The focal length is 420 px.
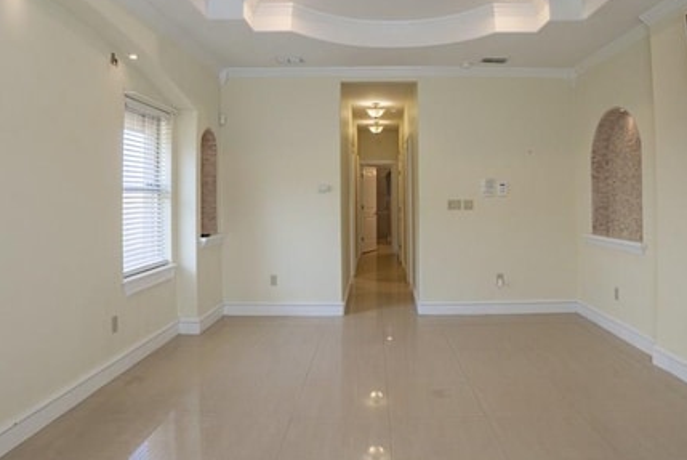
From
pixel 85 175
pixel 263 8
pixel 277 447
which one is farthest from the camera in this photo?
pixel 263 8

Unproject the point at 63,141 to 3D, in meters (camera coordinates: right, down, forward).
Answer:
(-1.70, -0.56, 2.70)

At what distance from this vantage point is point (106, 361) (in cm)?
325

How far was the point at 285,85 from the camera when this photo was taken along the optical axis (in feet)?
15.0

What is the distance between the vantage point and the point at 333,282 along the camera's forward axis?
4751mm

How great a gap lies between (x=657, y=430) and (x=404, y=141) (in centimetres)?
513

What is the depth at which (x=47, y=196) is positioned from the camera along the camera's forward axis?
103 inches

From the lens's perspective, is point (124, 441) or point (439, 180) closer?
point (124, 441)

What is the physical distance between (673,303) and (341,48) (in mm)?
3450

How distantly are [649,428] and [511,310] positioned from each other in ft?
7.62

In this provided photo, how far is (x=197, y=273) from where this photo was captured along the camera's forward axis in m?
4.28

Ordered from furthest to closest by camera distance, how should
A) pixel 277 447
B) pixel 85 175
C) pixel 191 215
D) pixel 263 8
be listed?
pixel 191 215 > pixel 263 8 > pixel 85 175 > pixel 277 447

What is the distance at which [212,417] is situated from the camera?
2.74 metres

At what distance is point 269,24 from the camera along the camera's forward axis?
11.4ft

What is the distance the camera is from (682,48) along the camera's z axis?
258cm

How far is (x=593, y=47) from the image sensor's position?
11.9ft

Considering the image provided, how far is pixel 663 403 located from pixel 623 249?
1481 millimetres

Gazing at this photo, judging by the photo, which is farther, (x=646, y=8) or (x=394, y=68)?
(x=394, y=68)

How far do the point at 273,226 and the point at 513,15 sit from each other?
3196 mm

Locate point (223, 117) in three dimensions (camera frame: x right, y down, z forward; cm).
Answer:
(-130, -126, 466)

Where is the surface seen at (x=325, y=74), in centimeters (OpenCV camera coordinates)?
(-18, -173, 450)

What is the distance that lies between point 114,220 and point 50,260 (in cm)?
62

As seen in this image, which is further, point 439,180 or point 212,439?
point 439,180
